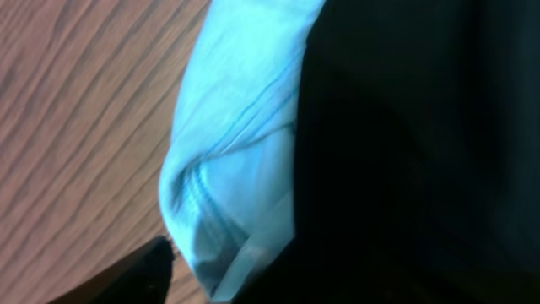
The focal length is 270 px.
From where this photo was taken, how far away is pixel x=170, y=29?

11.6 centimetres.

quick q: pixel x=143, y=150 under 6.2 centimetres from the cam? (Y/N)

N.

Checking: how far is pixel x=21, y=87 from my camera right now?

13.4 centimetres.

Can you estimate how far pixel x=41, y=226 is from pixel x=21, y=87?

7.2 centimetres.

In this picture, how far from the camera is pixel x=339, y=56?

9.5 centimetres.

the camera and pixel x=446, y=19 more than 4 centimetres apart? (Y/N)

Y.

